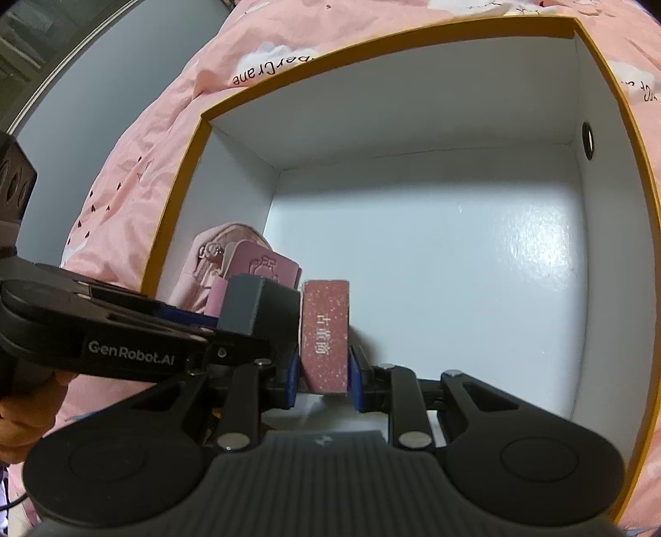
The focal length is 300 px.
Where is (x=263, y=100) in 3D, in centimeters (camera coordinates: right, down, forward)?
(-4.8, -13.7, 20.9)

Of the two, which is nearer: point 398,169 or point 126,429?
point 126,429

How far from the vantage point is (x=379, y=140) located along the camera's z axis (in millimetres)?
233

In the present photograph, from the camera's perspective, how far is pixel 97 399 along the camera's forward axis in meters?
0.215

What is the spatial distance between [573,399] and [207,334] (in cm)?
20.9

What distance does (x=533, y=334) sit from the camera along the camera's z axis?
16.0 centimetres

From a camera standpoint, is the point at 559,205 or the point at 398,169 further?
the point at 398,169

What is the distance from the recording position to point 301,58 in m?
0.362

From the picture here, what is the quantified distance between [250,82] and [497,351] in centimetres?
46.6

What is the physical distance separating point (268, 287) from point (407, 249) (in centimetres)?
11.7

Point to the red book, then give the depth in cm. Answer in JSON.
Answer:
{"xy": [325, 335], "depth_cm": 12.8}

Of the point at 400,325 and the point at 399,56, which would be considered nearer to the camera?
the point at 399,56

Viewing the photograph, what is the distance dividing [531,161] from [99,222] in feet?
2.011

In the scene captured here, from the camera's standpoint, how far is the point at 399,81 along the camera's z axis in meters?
0.165

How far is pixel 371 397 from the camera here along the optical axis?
92 mm

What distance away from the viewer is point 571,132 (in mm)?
148

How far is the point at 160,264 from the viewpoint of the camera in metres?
0.222

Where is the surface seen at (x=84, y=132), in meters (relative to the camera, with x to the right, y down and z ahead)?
(-1.088, -0.656, 0.964)
